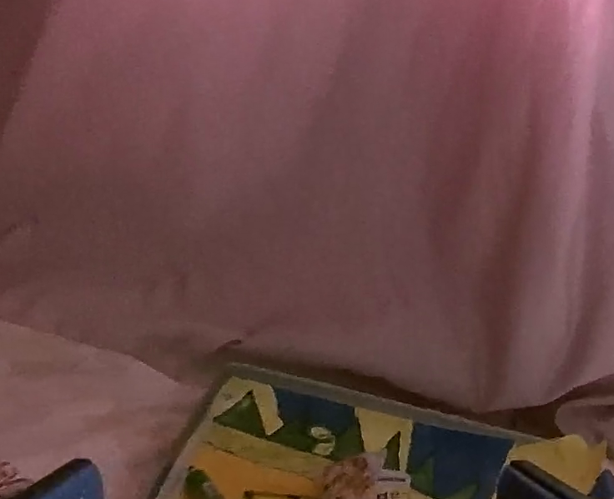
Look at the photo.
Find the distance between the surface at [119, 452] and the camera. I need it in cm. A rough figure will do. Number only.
42

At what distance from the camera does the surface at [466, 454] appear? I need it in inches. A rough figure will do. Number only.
21

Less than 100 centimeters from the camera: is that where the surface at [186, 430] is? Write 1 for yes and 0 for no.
1

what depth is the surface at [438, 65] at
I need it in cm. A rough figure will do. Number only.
62

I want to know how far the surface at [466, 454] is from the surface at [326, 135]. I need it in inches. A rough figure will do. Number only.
14

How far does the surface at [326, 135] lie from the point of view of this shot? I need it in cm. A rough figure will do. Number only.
67

